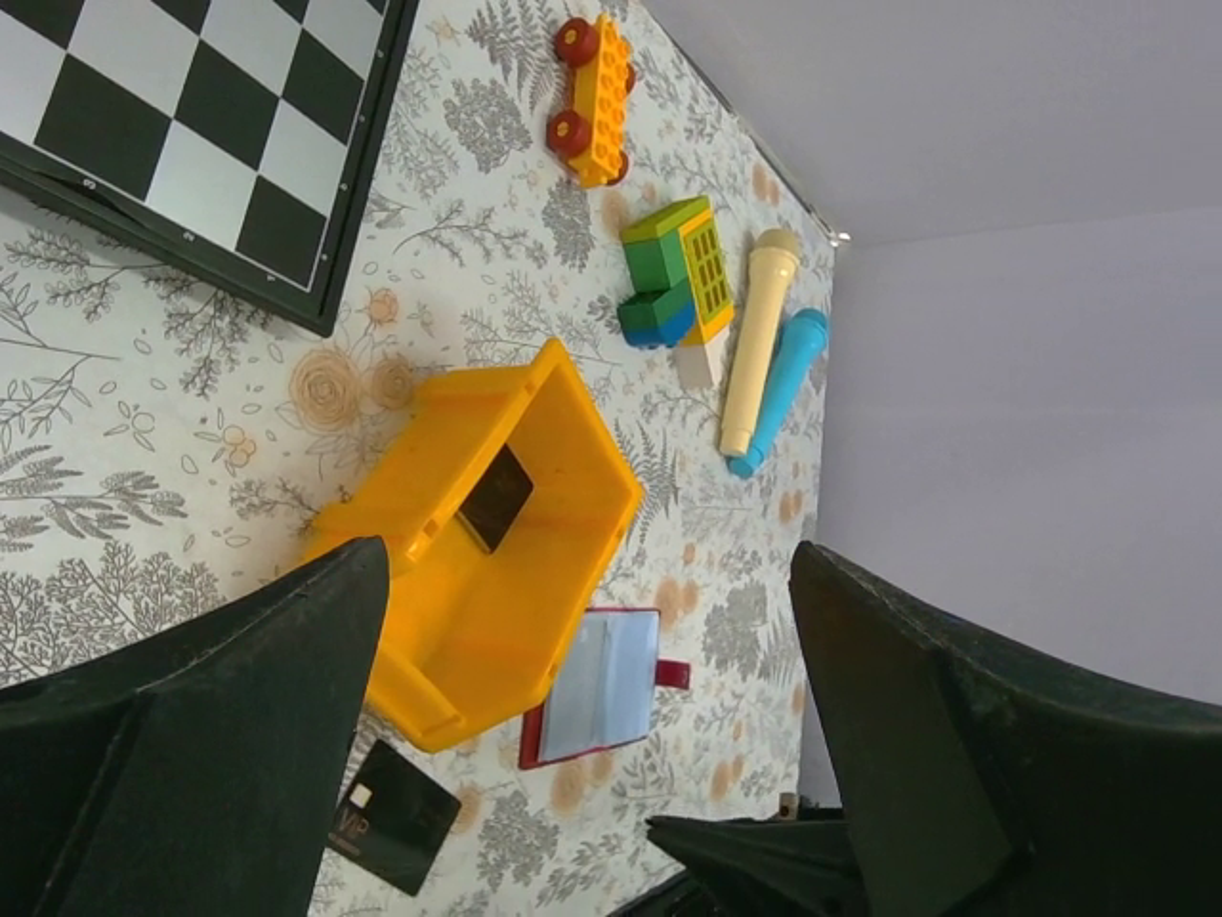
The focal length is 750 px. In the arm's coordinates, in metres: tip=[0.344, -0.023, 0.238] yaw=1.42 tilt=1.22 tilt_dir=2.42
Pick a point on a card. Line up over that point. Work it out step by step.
Card: at (392, 822)
Where the gripper would land: (92, 520)
Offset right in the picture ≈ 0.148 m
Offset up in the picture ≈ -0.163 m
Picture right, in the arm's axes = (cos(yaw), sin(yaw)) = (cos(1.42), sin(1.42)) = (0.150, 0.989)
Picture up, in the arm's axes = (-sin(yaw), cos(yaw)) = (-0.989, 0.150)
Move = offset right · picture right + offset up · picture up = 0.148 · (0.150, 0.989) + (-0.163) · (-0.989, 0.150) = (0.183, 0.122) m
Target = tip + move = (0.344, -0.023) + (0.183, 0.122) = (0.527, 0.099) m
Length of the move = √(0.183² + 0.122²) = 0.220 m
Lined up to begin with (within 0.02 m)? 0.220 ≥ 0.02, so no
